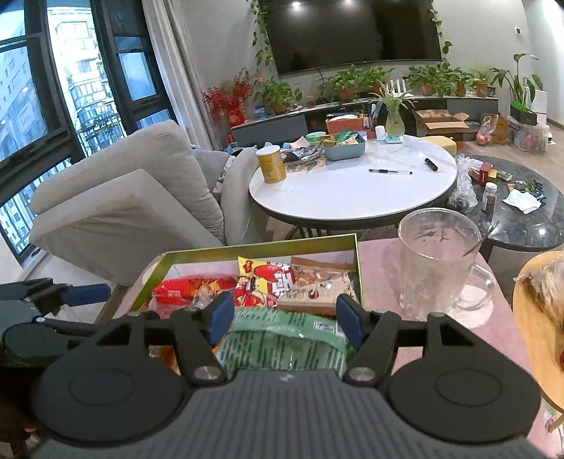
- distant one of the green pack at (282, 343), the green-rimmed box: the green-rimmed box
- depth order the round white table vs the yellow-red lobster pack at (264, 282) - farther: the round white table
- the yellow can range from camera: 0.868 metres
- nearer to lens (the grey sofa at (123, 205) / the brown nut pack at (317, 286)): the brown nut pack
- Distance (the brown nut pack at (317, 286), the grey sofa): 0.403 metres
